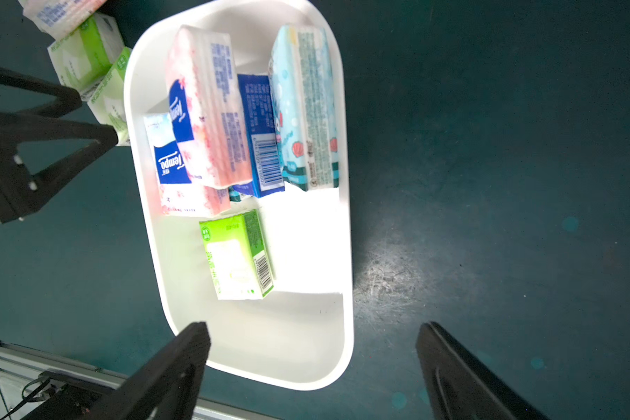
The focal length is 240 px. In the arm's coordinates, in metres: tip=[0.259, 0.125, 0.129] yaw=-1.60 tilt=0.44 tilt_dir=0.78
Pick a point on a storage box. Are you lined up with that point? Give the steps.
Storage box: pixel (310, 237)
Where the gripper would land: (344, 275)
Error right in the picture ≈ -0.043 m
Error up in the picture ≈ 0.003 m
Picture right, in the arm's axes = (cos(yaw), sin(yaw)) = (cos(-1.60), sin(-1.60)) = (-0.029, -1.000)
Picture up, in the arm's axes = (-sin(yaw), cos(yaw)) = (1.000, -0.029)
Move = error right × picture right + error up × picture up = -0.043 × (-0.029, -1.000) + 0.003 × (1.000, -0.029) = (0.004, 0.043) m
Goal = tip + move = (0.259, 0.125) + (0.004, 0.043) = (0.263, 0.168) m
Length of the move = √(0.004² + 0.043²) = 0.043 m
Lined up (within 0.02 m)? 0.043 ≥ 0.02, so no
